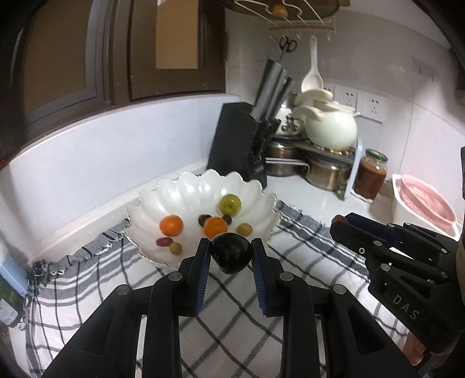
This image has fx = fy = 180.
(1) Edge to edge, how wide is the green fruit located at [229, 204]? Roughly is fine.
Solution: 0.05 m
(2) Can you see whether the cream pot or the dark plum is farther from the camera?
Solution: the cream pot
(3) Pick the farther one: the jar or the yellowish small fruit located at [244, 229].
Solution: the jar
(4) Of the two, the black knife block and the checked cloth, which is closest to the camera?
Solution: the checked cloth
